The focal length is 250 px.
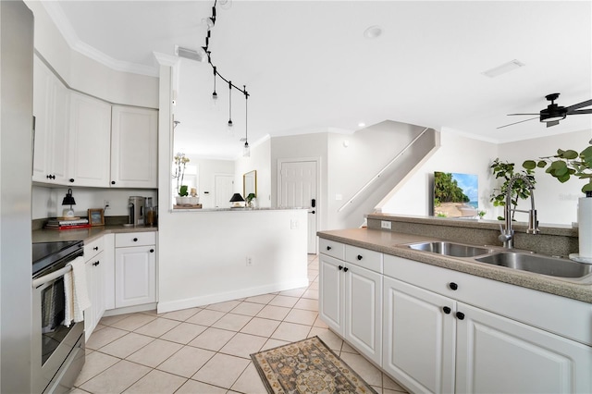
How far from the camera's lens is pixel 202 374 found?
1.62 meters

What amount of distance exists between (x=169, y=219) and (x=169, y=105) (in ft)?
3.70

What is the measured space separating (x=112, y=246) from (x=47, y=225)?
62 centimetres

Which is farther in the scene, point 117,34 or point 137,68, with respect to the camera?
point 137,68

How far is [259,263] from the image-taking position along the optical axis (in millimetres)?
2924

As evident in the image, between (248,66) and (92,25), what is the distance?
1311 millimetres

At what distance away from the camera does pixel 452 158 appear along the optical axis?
17.3 feet

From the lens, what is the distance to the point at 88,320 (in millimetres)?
1848

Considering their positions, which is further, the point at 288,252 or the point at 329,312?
the point at 288,252

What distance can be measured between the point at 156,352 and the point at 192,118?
3778mm

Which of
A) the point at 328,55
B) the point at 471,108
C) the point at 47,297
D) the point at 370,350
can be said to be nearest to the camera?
the point at 47,297

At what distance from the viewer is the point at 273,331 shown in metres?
2.12

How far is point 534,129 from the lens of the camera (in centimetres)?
510

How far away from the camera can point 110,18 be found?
193 centimetres

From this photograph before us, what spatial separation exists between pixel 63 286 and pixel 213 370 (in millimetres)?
1026

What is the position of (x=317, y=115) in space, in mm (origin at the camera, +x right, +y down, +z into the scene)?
(371, -1396, 4211)

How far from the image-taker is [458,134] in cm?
532

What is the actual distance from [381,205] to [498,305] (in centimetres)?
392

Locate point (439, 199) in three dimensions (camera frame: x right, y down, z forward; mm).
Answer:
(2989, 48, 5133)

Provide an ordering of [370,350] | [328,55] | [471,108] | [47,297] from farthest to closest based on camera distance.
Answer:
1. [471,108]
2. [328,55]
3. [370,350]
4. [47,297]

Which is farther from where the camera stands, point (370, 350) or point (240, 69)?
point (240, 69)

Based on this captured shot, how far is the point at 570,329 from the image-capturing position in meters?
0.82

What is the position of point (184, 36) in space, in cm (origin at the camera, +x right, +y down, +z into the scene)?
(-97, -140, 215)
